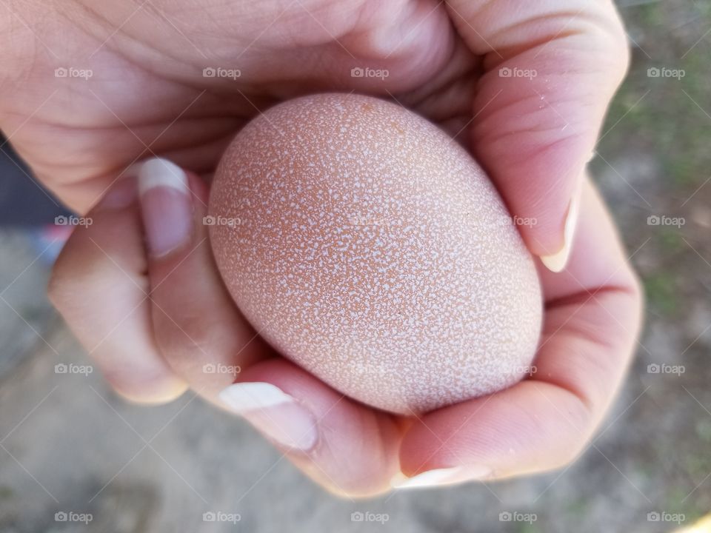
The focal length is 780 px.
<question>What gripper opening do I need for the egg @ (x=375, y=253)?
Options: 40mm | 74mm</question>
<answer>40mm</answer>
<question>What's the distance from my viewpoint to the egg @ (x=375, y=253)?
Options: 171mm | 109mm</question>
<answer>109mm</answer>
